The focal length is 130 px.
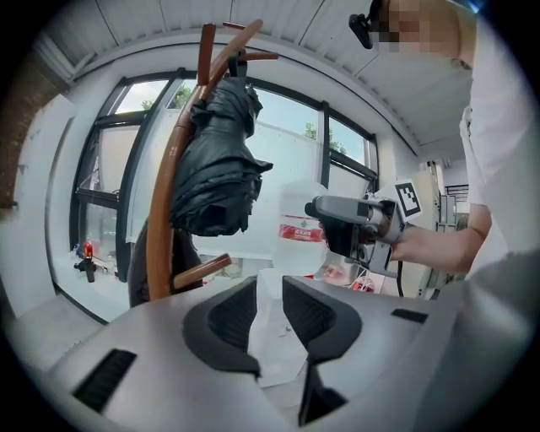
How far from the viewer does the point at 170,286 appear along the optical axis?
0.118m

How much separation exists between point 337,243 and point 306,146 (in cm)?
124.1

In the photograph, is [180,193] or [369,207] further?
[369,207]

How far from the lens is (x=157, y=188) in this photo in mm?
111

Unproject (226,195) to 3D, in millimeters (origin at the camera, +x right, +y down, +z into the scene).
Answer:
(-36, -17, 101)

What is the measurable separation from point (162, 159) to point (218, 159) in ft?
0.274

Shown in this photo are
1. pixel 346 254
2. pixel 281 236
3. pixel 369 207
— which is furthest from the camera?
pixel 281 236

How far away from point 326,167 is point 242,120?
1.215 m

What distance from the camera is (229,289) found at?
8.2 centimetres

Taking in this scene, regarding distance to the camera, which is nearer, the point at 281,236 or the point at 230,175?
the point at 230,175

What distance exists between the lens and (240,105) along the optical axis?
119 mm

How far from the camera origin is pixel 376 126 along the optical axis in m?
1.205

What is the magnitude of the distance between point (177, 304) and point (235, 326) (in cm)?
4.9

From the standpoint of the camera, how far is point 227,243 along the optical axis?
3.268 ft

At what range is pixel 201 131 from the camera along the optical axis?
0.106 meters

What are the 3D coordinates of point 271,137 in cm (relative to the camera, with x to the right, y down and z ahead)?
(0.8, -72.1, 107.5)

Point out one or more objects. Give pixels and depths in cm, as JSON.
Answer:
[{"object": "rack", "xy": [165, 218], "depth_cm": 11.4}]

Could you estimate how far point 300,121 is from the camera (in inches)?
46.16
